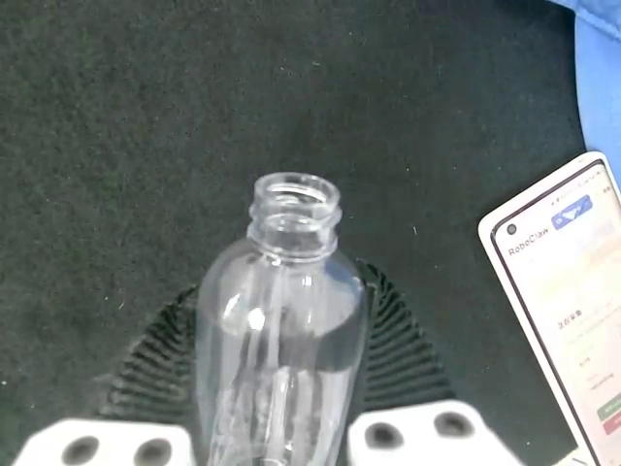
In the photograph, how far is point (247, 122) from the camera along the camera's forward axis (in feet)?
0.59

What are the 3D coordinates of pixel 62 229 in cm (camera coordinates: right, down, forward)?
(-9.5, 0.0, 17.3)

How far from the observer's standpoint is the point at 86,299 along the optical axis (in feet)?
0.58

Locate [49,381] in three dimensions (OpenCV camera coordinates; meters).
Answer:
(-0.103, 0.061, 0.178)

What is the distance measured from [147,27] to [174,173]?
2.22 inches

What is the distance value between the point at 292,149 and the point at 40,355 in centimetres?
13.1

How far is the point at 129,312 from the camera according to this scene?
0.18 metres

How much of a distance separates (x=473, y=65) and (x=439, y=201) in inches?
2.40

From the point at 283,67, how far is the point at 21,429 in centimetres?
18.1

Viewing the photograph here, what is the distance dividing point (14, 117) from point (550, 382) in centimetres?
26.3

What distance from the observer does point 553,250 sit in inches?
8.16

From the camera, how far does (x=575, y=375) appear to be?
21.6 centimetres

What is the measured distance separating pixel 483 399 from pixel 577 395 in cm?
5.0

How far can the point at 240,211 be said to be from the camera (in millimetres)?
184

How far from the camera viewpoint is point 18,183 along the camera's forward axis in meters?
0.17

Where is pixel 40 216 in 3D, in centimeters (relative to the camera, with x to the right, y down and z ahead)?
(-10.3, -0.5, 17.2)

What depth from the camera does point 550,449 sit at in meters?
0.22

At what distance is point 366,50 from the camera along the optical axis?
18.5 cm
